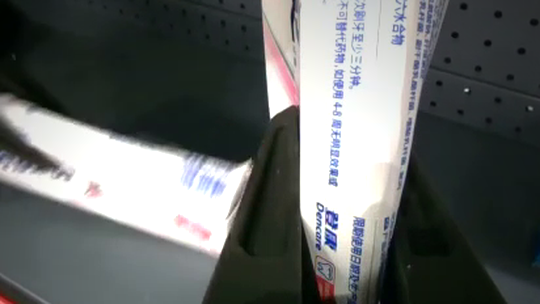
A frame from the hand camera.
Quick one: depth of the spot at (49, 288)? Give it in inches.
12.4 in.
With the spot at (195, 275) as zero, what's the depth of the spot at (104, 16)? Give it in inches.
9.0 in.
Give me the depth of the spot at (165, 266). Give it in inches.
12.3 in.
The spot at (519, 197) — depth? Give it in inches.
12.9 in.
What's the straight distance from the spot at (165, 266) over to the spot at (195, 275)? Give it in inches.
1.0 in.
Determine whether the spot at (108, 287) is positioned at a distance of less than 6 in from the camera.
Nope.
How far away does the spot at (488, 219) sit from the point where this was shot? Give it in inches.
12.5 in.
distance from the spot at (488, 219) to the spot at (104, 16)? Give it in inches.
18.7 in.
